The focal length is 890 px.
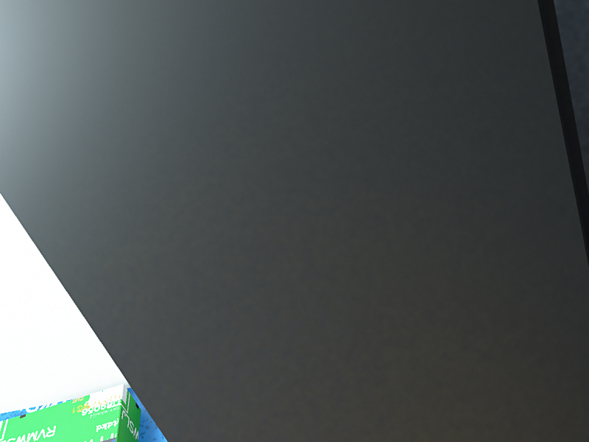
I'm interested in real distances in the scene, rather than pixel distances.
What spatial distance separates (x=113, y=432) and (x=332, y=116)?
532mm

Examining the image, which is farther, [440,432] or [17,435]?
[17,435]

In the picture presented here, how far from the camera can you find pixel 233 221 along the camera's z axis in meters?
0.330

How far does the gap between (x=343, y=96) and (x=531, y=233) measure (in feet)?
0.265

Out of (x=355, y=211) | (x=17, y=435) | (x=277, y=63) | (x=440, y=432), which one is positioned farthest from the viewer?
(x=17, y=435)

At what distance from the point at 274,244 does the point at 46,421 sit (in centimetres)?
53.0

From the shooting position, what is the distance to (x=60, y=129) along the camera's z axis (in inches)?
12.56

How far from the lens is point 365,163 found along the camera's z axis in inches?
11.72

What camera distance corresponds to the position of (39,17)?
28.9 cm

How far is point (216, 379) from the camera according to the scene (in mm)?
397

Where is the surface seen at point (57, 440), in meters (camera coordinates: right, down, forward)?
(-0.205, 0.189, 0.763)

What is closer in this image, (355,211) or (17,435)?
(355,211)

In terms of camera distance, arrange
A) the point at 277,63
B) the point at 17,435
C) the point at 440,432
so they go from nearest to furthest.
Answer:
1. the point at 277,63
2. the point at 440,432
3. the point at 17,435

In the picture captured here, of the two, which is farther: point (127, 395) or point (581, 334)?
point (127, 395)

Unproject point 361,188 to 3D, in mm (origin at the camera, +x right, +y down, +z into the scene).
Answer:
(23, -11, 305)

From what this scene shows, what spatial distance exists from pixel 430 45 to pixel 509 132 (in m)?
0.039

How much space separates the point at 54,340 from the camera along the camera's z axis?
2.648 feet

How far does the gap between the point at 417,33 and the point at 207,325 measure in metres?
0.167

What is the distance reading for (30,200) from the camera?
0.348 m

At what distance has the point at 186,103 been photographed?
0.298 m

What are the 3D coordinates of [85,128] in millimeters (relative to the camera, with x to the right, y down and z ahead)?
(-74, -33, 316)

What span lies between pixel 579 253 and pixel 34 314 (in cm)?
59.0

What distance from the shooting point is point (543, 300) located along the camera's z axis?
1.051 feet
